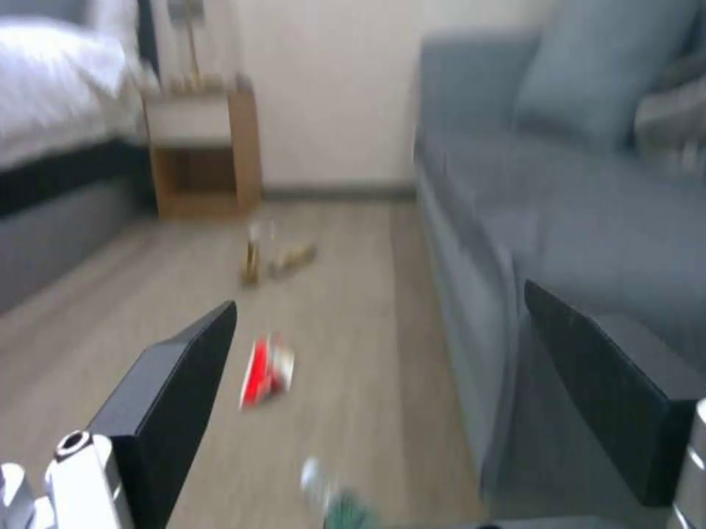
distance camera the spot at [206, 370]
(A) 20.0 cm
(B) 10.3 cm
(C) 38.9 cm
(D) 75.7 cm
B
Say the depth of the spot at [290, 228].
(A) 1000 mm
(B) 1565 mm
B
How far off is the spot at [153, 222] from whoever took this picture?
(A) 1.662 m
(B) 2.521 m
A
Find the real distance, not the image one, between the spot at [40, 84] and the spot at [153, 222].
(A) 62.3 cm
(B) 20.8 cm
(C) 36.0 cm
A
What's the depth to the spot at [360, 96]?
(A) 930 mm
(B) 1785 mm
B
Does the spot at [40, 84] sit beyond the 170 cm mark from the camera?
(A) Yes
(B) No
B
